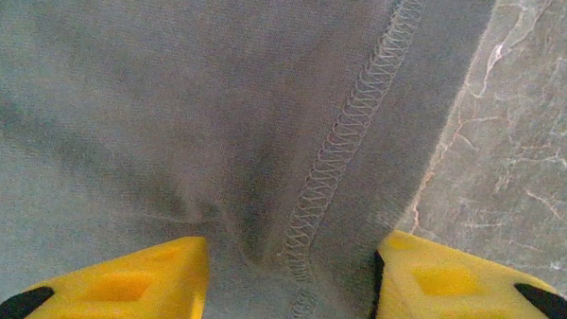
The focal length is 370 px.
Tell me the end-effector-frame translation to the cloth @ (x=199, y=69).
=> Left by 0.8 in / up by 1.6 in / forward by 0.7 in
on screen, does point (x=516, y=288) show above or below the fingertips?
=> Below
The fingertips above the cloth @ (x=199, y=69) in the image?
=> No
